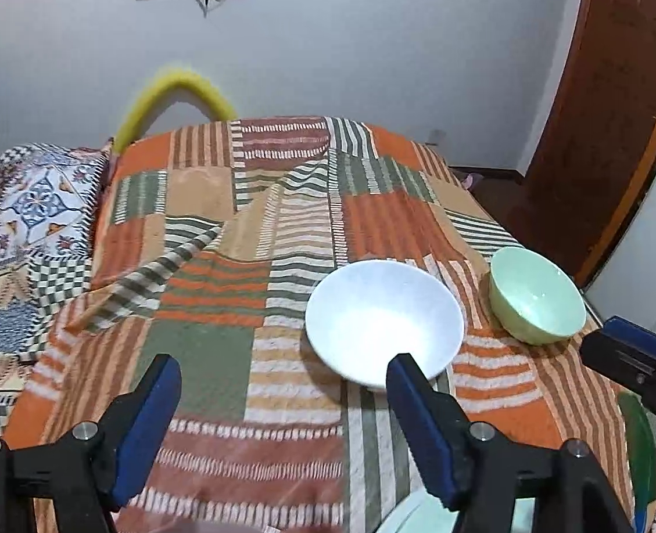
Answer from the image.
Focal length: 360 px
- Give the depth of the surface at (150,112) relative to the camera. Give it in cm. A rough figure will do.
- 116 cm.
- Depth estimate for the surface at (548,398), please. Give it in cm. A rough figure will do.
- 30 cm.
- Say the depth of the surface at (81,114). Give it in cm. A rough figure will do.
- 104 cm.
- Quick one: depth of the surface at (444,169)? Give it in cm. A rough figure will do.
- 76 cm.
